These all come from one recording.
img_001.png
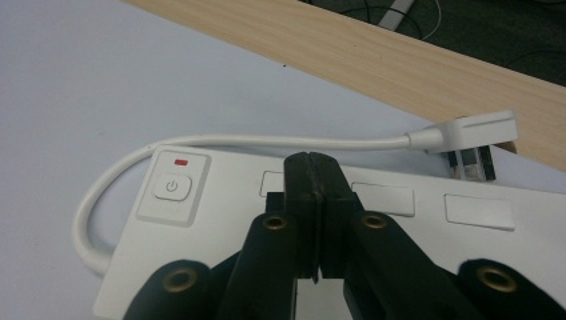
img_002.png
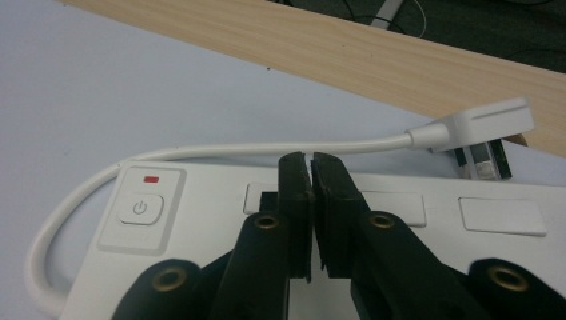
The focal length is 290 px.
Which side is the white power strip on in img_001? right
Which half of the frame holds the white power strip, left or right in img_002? left
